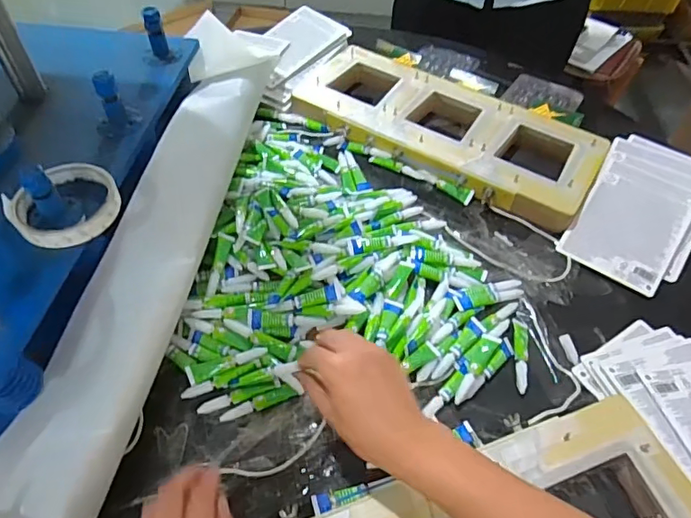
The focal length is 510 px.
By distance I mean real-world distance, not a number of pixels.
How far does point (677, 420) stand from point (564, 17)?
71.9 centimetres

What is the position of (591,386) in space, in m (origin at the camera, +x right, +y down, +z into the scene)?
(0.248, 0.129, 0.526)

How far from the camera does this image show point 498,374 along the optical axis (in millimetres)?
530

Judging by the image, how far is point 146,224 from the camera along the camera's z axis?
0.503m

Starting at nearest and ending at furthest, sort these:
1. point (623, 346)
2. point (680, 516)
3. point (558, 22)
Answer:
point (680, 516) < point (623, 346) < point (558, 22)

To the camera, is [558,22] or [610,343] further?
[558,22]

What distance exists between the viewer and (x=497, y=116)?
72.9 cm

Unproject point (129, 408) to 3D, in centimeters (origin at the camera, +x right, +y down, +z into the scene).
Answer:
(-18.7, 12.9, 43.2)

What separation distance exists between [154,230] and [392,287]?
0.835 feet

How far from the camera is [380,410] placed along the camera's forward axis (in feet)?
1.248

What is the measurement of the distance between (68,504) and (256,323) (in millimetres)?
228

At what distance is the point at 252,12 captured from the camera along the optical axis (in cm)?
220.7

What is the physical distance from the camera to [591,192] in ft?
2.164

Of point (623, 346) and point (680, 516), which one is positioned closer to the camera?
point (680, 516)

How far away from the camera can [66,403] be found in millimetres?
408

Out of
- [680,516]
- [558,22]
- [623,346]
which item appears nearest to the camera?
[680,516]

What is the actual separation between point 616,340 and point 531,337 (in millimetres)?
93

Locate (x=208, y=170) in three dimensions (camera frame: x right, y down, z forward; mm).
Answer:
(-156, -100, 573)

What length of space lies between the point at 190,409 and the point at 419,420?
23.6cm

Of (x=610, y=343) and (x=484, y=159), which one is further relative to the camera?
(x=484, y=159)

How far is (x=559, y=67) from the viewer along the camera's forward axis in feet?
3.206

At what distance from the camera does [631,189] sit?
661 mm
